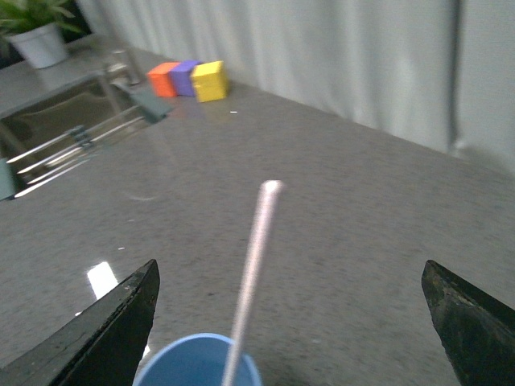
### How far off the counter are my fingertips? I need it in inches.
8.2 inches.

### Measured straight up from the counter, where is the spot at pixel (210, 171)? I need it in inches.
0.0 inches.

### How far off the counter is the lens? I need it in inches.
11.5 inches.

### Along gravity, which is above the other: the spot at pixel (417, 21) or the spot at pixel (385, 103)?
The spot at pixel (417, 21).

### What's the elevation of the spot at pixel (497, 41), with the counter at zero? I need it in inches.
5.7 inches.

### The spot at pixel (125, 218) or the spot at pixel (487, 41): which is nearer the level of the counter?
The spot at pixel (125, 218).

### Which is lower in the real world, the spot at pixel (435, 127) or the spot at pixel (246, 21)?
The spot at pixel (435, 127).

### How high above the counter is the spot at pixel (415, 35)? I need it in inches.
5.5 inches.

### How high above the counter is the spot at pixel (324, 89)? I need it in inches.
1.6 inches.

